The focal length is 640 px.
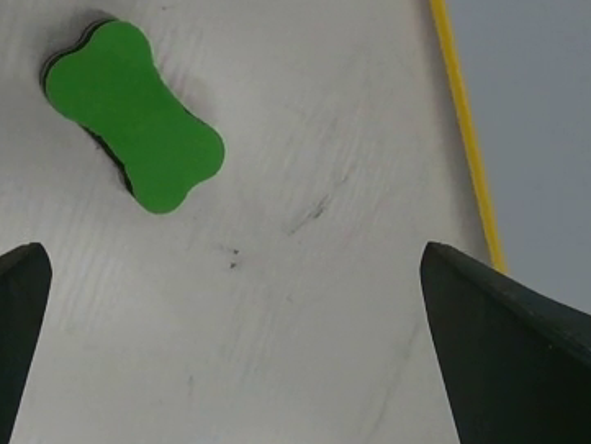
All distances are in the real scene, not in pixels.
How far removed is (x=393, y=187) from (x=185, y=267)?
0.11m

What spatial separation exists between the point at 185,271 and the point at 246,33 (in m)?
0.10

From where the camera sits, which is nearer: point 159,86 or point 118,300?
point 159,86

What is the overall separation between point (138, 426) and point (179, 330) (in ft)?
0.16

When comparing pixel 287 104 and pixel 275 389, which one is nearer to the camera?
pixel 287 104

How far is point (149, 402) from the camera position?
294 mm

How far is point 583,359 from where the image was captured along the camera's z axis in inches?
3.41

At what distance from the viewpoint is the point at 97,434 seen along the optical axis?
0.935 feet

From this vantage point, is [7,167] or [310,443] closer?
[7,167]

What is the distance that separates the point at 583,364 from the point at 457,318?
0.05 metres

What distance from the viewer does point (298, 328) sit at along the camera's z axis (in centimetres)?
32.4

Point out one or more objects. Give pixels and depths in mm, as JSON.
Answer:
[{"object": "eraser", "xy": [135, 117], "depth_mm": 228}]

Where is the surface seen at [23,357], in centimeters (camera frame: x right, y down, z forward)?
(-5.7, 2.9, 13.2)

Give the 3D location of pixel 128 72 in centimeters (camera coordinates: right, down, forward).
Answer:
(-5.9, -5.3, 22.1)

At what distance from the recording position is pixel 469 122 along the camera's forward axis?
0.32 meters

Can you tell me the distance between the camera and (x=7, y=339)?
0.12 metres

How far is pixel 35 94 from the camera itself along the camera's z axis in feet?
0.73

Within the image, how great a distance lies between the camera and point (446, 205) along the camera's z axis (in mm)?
347
